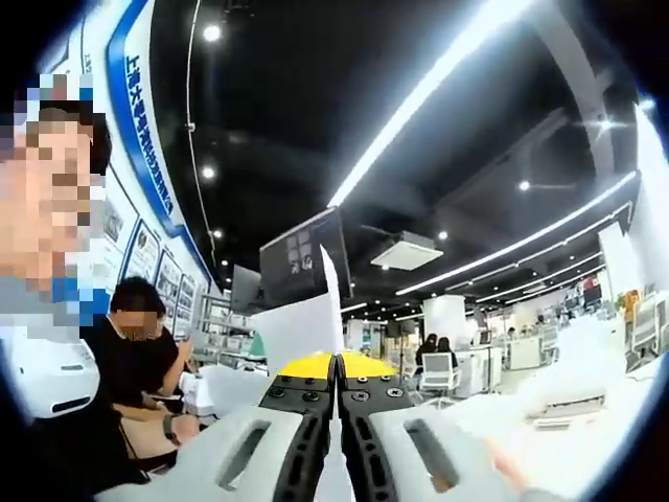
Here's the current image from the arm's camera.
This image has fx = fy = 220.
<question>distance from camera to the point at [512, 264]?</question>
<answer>4.01 m</answer>
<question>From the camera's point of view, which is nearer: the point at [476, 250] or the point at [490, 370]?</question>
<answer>the point at [490, 370]</answer>
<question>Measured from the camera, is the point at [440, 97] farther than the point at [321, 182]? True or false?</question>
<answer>false</answer>
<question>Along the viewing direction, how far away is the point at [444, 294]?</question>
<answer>5.77 m</answer>
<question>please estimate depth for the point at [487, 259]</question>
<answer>3.60 m</answer>
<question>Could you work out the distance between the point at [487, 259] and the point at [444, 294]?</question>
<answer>2.42 m</answer>
